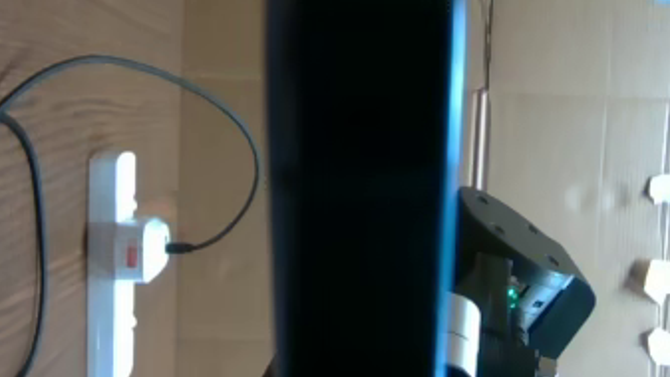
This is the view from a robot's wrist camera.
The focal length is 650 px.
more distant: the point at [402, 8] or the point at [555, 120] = The point at [555, 120].
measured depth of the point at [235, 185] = 0.959 m.
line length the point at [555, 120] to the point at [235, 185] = 0.487 m.
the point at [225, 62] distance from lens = 0.928 m.
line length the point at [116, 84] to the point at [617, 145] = 0.727 m.
